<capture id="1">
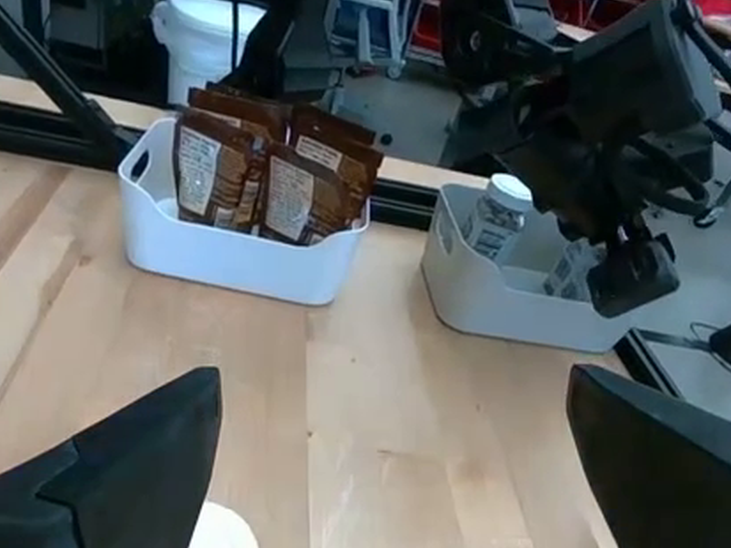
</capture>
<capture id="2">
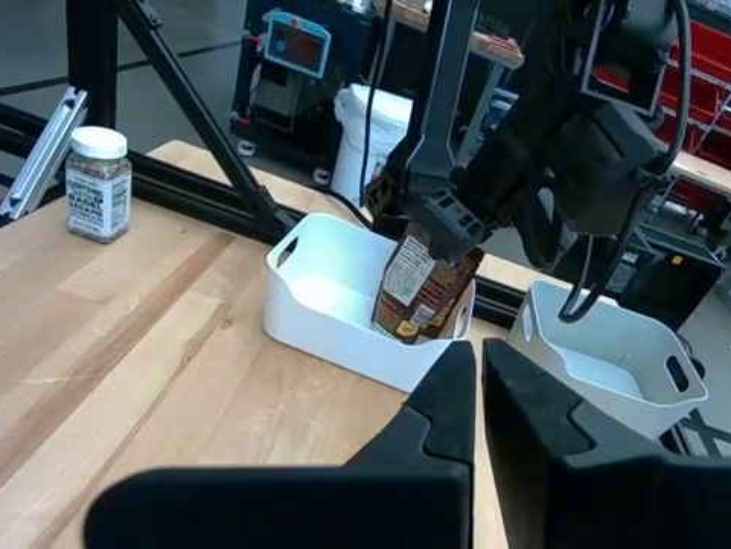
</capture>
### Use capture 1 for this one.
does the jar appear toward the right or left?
right

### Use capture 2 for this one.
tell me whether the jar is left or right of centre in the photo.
left

